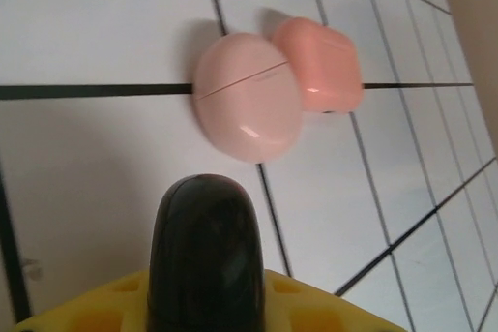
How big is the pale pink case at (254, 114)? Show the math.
Actual span ≈ 4.7 cm
Edge pixels: (219, 39), (274, 156)
Apparent span = √((274 - 219)² + (156 - 39)²) = 129 px
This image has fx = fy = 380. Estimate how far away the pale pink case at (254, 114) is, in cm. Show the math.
Distance = focal length × actual span / apparent span = 380 × 4.7 / 129 = 13.8 cm
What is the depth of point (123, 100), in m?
0.120
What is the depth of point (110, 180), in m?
0.111
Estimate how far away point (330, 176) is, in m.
0.195
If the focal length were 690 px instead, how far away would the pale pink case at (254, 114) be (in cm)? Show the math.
Distance = focal length × actual span / apparent span = 690 × 4.7 / 129 = 25.1 cm
